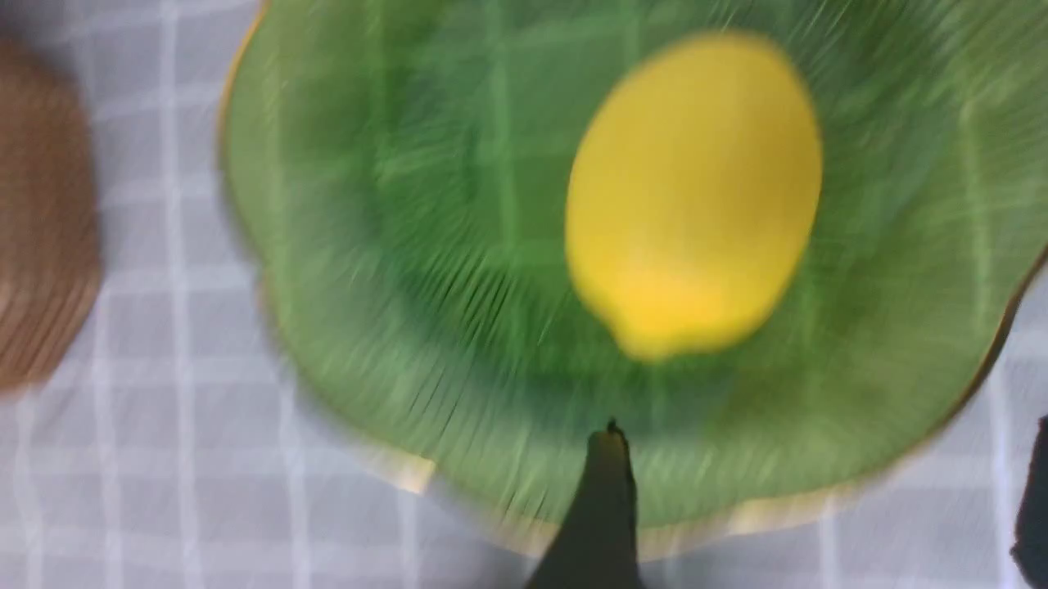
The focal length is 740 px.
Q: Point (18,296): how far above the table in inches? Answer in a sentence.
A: Point (18,296) is 1.3 in above the table.
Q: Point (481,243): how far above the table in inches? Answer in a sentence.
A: Measured up from the table, point (481,243) is at 0.0 in.
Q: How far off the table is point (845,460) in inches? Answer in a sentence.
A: Point (845,460) is 1.2 in above the table.
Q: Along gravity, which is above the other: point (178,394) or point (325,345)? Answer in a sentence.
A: The one that's higher is point (325,345).
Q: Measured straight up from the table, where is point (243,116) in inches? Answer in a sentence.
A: Measured up from the table, point (243,116) is at 1.4 in.
